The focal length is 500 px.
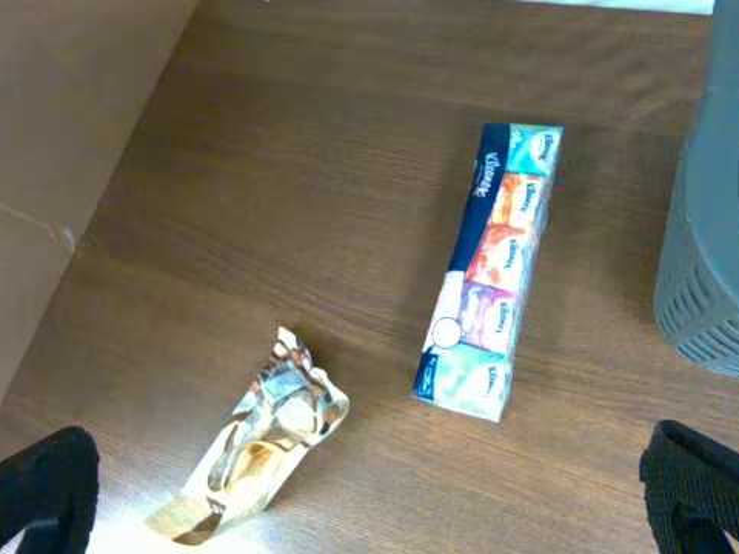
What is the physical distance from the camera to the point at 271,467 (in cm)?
45.6

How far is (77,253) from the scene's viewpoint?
0.645 m

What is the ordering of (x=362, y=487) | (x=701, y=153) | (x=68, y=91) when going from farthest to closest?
(x=68, y=91)
(x=362, y=487)
(x=701, y=153)

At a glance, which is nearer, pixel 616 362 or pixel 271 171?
pixel 616 362

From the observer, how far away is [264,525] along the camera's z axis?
47.4cm

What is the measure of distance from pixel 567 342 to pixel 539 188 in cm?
14.1

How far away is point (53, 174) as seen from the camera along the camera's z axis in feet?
1.984

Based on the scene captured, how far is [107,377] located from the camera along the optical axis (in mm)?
575

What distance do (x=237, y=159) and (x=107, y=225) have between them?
0.190m

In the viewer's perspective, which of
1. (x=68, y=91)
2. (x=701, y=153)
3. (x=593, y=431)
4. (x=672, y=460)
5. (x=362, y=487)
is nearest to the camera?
(x=672, y=460)

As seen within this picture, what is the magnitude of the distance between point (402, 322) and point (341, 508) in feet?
0.596

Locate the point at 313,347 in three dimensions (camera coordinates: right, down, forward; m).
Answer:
(-0.057, 0.072, 0.515)

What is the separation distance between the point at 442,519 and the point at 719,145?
36.6cm

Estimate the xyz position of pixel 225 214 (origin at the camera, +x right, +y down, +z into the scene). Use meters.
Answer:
(-0.168, -0.073, 0.598)

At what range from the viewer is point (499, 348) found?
0.406 metres

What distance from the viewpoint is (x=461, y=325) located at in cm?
41.7

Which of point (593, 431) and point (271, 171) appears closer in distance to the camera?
point (593, 431)

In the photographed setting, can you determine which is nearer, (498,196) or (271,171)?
(498,196)

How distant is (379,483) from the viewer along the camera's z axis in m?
0.456

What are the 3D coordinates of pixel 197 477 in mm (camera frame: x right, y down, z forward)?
(-166, 195, 491)

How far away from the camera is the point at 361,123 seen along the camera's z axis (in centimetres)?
58.3

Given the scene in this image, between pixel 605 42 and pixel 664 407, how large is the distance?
0.384 meters

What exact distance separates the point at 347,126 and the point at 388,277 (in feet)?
0.644
